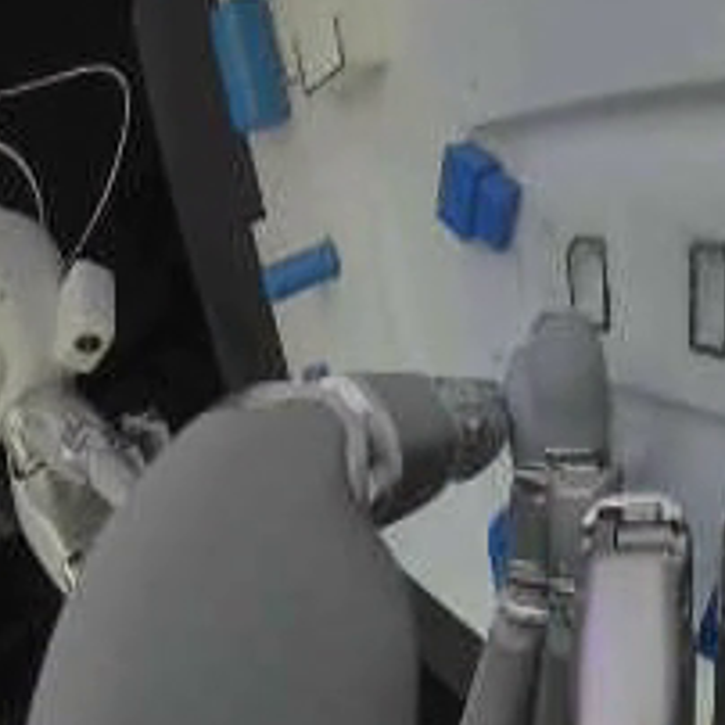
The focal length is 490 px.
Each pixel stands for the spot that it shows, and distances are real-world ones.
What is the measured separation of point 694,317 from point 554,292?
0.05 m

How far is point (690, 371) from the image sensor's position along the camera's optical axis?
111mm

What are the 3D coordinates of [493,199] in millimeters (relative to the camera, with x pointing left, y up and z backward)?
(-40, 42, -147)

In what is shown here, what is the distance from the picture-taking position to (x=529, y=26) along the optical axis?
12.2cm

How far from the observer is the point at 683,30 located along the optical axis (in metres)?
0.09

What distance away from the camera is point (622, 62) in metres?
0.10

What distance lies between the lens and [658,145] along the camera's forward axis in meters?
0.10

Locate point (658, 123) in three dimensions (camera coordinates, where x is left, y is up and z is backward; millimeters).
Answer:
(-71, 52, -104)

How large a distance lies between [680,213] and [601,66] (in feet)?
0.12

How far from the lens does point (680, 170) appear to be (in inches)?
4.00

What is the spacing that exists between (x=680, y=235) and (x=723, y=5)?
0.05 metres

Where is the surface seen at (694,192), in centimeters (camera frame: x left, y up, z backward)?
(-7.9, 3.7, -10.0)

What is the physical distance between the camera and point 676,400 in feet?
0.38

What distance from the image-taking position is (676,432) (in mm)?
120

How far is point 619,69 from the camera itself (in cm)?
10.2
